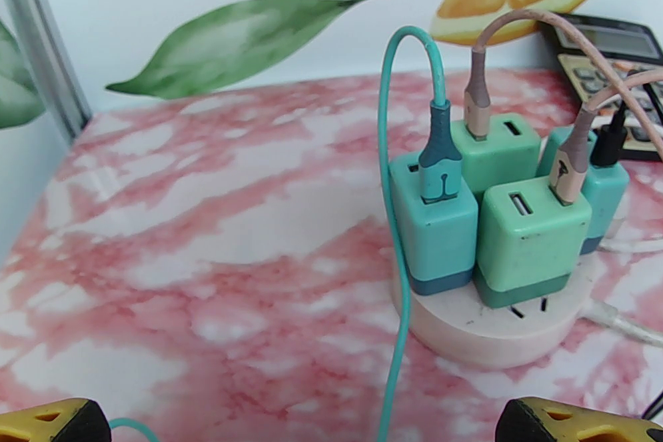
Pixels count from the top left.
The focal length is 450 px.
Prompt: If you pan a magnifier downward starting at the photo's top edge, which of the calculator or the white power strip does it pass over first?
Response: the calculator

Prompt: If the image were mirrored left-to-right, which side would the calculator be on relative to the white power strip, right or left?
Response: left

Prompt: If we want the calculator and the white power strip less likely to touch, which way should the white power strip be nudged sideways in the picture, right or left?
Response: left

Prompt: Which side of the photo, top or bottom, should a crop start from so that the white power strip disappears before the calculator?
Response: bottom

